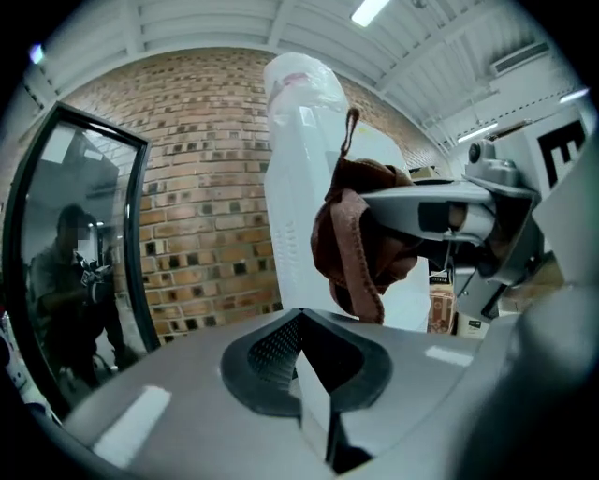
farther from camera: the surface at column 224, row 215 than the surface at column 301, row 205? Reply YES or NO.

YES

Looking at this photo, would you say the surface at column 200, row 314 is nearer to the camera than the surface at column 397, row 322? Reply YES or NO.

NO

What's the range from the camera to the surface at column 364, row 121? Give it in cm.

96.2

Let me know the depth of the surface at column 229, row 280. Give it in cm.

47.2

How far is the surface at column 364, row 121 away from the surface at column 301, row 205? Give it in cm.

136.7

